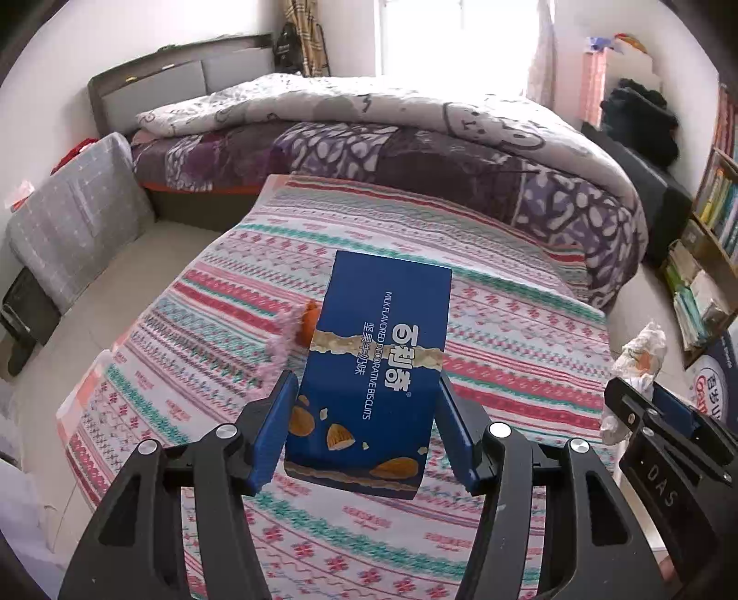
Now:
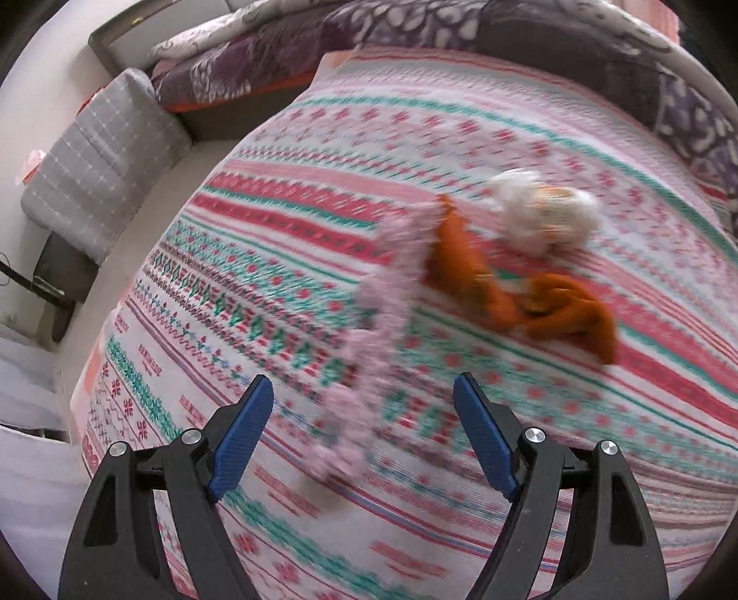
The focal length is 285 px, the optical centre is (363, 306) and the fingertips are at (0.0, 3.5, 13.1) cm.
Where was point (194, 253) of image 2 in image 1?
[177, 320]
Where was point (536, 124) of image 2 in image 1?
[385, 247]
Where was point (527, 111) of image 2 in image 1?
[386, 237]
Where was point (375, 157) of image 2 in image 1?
[284, 274]
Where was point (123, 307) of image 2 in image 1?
[121, 347]
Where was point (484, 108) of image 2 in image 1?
[355, 239]
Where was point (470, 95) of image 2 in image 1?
[351, 228]
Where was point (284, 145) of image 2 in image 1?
[234, 258]
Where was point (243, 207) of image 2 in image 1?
[208, 297]
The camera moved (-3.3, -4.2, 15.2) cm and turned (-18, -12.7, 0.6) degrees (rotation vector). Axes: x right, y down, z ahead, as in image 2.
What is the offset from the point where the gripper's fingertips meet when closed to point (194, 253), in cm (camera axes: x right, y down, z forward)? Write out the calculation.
In image 1: (177, 320)
Lens distortion: too large to triangulate
Estimated depth ≈ 19.7 cm
Right of the camera ≈ -13.5 cm
Down from the camera ≈ -4.2 cm
Offset = (right, down, depth) - fingertips = (-13.5, -4.2, 19.7) - (0.0, 3.5, 13.1) = (-13.5, -7.7, 6.6) cm
Is that point where the fingertips would close? no
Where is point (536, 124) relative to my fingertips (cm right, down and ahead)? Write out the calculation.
In image 1: (385, 247)
Lens distortion: too large to triangulate
Estimated depth ≈ 16.3 cm
Right of the camera ≈ 13.9 cm
Down from the camera ≈ -14.6 cm
Offset = (right, down, depth) - fingertips = (13.9, -14.6, 16.3) - (0.0, 3.5, 13.1) = (13.9, -18.1, 3.2) cm
Is that point where the fingertips would close? no
